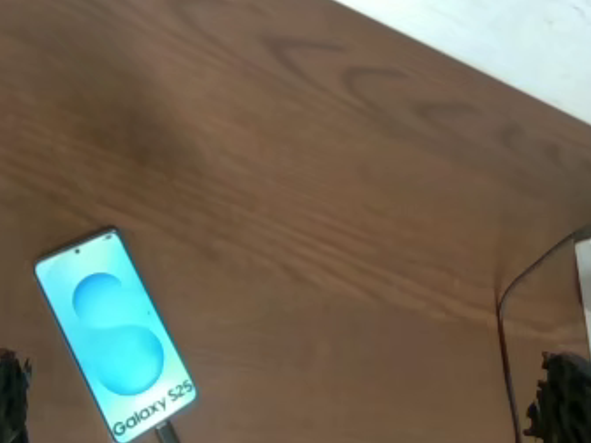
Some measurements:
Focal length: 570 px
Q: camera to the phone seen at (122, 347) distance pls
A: 42.1 cm
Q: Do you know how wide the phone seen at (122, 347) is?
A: 6.6 cm
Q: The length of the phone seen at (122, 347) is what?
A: 14.7 cm
